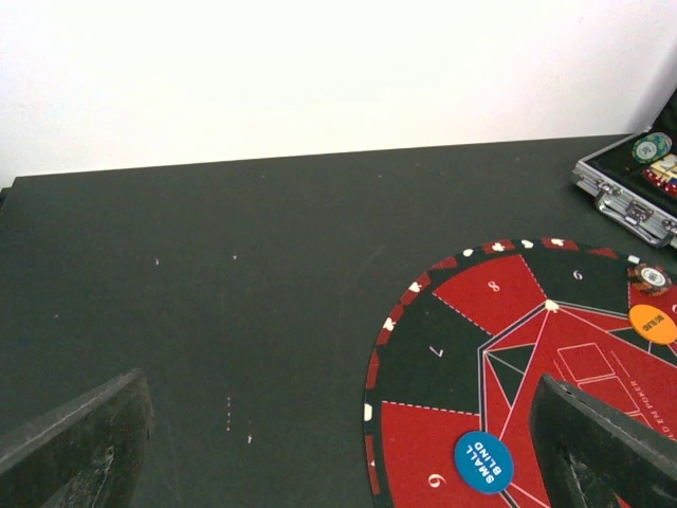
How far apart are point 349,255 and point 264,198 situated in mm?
143

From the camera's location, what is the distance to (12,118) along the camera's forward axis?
0.485m

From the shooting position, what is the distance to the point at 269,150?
1.946 ft

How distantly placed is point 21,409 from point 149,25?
1.309 ft

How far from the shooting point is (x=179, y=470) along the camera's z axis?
0.322 meters

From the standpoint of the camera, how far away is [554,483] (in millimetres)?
85

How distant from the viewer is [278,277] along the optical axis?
45.6 cm

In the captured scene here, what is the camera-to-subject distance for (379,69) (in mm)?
541

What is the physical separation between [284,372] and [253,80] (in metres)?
0.357

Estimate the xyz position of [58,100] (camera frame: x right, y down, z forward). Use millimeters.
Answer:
(-331, -185, 482)

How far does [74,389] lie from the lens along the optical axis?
359 millimetres

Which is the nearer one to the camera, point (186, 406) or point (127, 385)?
point (127, 385)

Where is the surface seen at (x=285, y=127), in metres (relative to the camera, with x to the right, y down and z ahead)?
(-0.076, -0.179, 0.572)

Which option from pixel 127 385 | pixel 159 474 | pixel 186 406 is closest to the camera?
pixel 127 385

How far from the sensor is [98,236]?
477mm

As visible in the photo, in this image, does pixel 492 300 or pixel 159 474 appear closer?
pixel 159 474

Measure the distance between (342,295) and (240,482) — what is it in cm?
20.0
